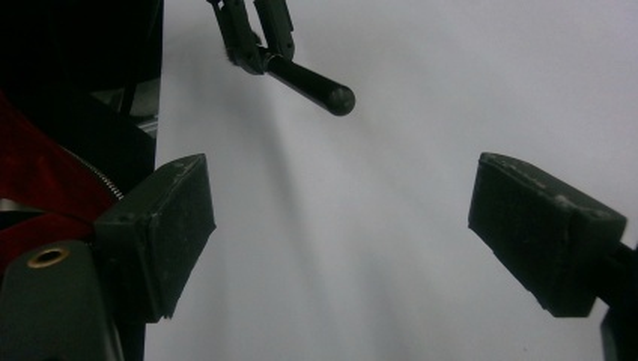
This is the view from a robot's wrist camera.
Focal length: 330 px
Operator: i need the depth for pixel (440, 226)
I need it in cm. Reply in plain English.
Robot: The distance between the camera and pixel (440, 226) comes out to 19.4 centimeters.
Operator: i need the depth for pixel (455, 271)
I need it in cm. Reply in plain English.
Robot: The distance between the camera and pixel (455, 271) comes out to 17.7 centimeters.
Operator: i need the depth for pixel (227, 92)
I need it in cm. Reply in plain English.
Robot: The distance between the camera and pixel (227, 92) comes out to 30.2 centimeters.
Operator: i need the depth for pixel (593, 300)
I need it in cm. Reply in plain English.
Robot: The distance between the camera and pixel (593, 300) comes out to 7.2 centimeters.
